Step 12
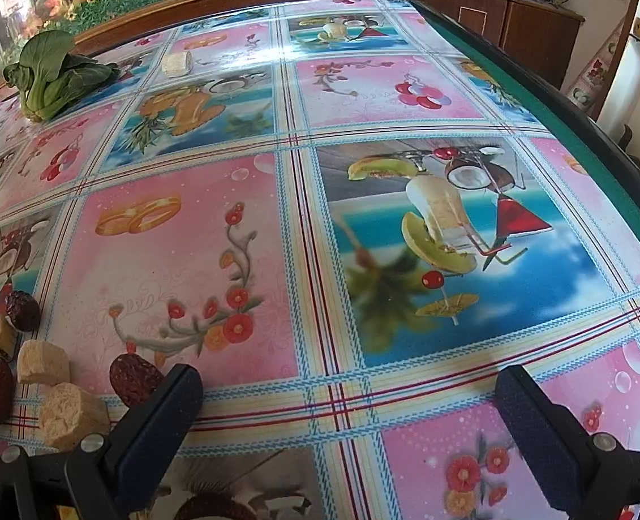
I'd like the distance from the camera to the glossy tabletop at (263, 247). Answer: Estimated at 14.9 centimetres.
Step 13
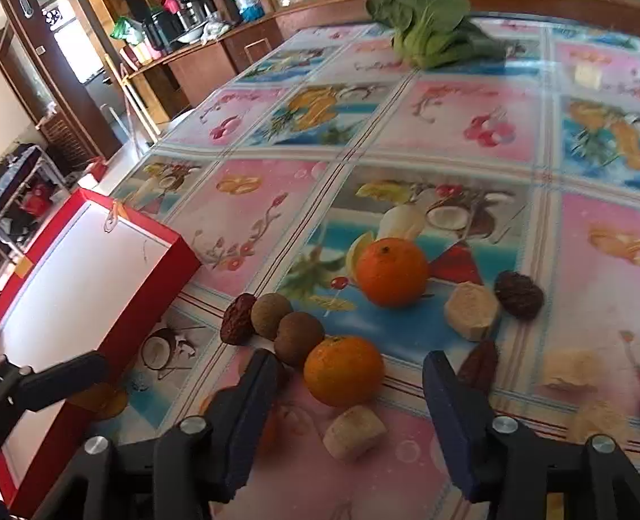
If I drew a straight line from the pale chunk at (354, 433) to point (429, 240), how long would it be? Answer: 11.2 centimetres
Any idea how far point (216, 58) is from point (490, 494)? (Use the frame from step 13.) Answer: Approximately 161.5 centimetres.
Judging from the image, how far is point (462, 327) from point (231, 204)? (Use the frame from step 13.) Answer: Just about 20.2 centimetres.
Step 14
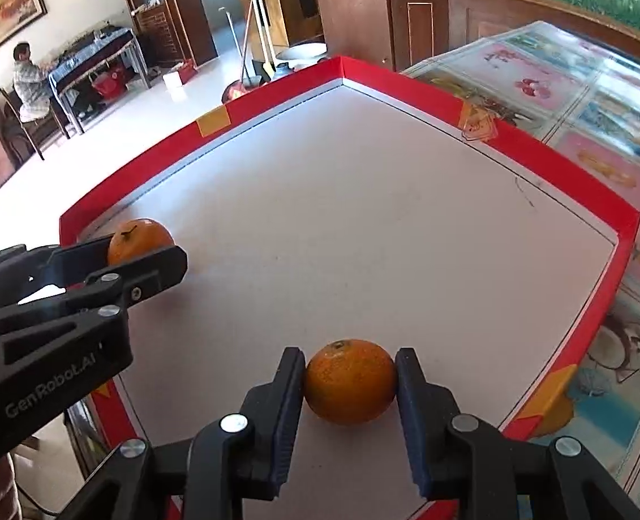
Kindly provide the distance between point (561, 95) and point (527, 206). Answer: Somewhere around 20.7 centimetres.
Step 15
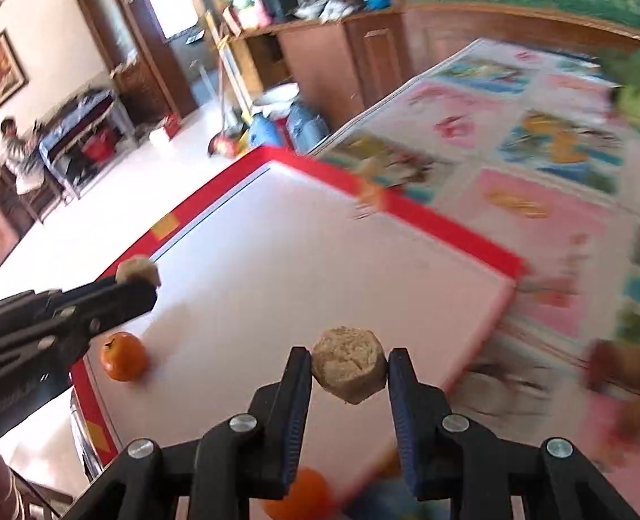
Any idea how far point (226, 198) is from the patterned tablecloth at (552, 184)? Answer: Best guess: 29.2 centimetres.
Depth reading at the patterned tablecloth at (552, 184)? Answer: About 23.7 centimetres from the camera.
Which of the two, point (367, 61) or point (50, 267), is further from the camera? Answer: I'd go with point (50, 267).
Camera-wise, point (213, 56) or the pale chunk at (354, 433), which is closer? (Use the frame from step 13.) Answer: The pale chunk at (354, 433) is the nearer one.
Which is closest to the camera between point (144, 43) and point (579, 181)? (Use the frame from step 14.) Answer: point (579, 181)
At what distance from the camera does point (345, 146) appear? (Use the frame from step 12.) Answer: It's 19.0 centimetres away.
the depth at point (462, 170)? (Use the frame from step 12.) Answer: Close to 17.4 centimetres.
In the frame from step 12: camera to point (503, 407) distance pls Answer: Close to 9.5 centimetres.
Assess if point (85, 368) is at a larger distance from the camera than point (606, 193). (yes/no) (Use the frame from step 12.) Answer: no
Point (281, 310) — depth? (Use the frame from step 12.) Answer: 13.0 centimetres.
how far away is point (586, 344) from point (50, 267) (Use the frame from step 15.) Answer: It's about 300.0 centimetres.
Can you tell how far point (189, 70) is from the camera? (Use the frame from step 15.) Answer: 341.5 centimetres or so.
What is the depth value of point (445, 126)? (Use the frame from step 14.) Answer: It's 21.9 centimetres away.
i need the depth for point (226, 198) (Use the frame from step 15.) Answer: The depth is 32.0 centimetres.
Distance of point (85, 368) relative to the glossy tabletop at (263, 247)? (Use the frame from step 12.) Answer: Just about 9.6 centimetres.
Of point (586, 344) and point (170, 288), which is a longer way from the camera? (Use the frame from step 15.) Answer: The more distant is point (170, 288).
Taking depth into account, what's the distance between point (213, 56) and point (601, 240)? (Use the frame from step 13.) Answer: It's about 156.2 centimetres.
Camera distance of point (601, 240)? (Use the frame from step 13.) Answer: Point (601, 240) sits about 14.3 centimetres away.
